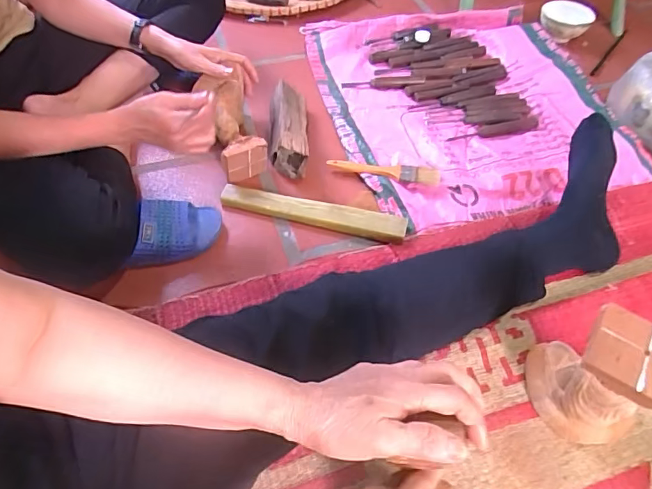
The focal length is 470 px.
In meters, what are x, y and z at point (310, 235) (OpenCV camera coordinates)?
(-0.024, -0.015, 0.690)

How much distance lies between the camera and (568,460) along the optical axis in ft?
1.70

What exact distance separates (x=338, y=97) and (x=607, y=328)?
0.62 metres

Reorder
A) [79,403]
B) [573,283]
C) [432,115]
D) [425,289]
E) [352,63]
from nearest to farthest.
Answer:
[79,403]
[425,289]
[573,283]
[432,115]
[352,63]

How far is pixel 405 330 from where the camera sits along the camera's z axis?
50.2 cm

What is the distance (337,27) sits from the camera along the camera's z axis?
3.280ft

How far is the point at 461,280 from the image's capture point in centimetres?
56.1

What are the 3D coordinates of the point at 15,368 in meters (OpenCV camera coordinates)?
(-0.200, 0.079, 0.303)

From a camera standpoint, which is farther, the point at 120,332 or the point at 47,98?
the point at 47,98

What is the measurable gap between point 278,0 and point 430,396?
99.7 centimetres

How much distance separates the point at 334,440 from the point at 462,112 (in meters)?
0.69

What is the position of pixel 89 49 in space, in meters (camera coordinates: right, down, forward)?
(-0.414, -0.342, 0.789)

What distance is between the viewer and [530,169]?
29.74 inches

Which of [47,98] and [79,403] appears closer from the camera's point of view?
[79,403]

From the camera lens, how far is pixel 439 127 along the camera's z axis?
2.709ft

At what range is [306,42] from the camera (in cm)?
97.5

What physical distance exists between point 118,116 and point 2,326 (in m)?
0.37

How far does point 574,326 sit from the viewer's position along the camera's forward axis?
594mm

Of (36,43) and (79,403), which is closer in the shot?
(79,403)

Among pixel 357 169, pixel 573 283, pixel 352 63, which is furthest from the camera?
pixel 352 63

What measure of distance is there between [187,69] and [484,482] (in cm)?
71.2

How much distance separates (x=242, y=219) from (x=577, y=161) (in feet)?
1.57

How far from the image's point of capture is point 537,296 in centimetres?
61.5
